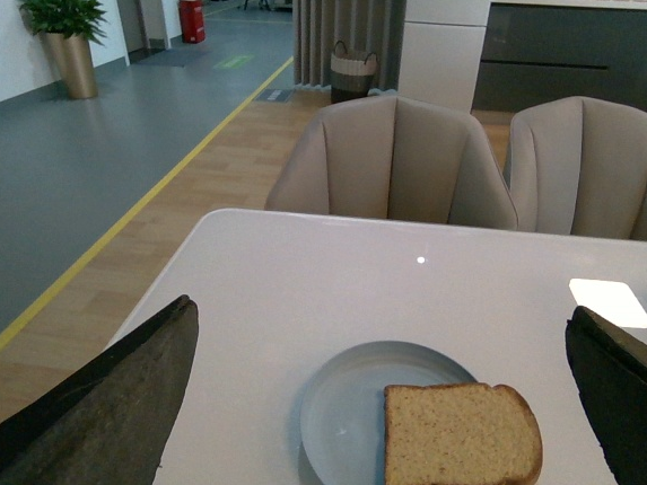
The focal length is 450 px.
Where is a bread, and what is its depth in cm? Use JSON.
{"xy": [469, 434], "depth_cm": 41.2}
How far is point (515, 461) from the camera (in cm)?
38.5
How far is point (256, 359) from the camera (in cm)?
53.4
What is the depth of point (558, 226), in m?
0.93
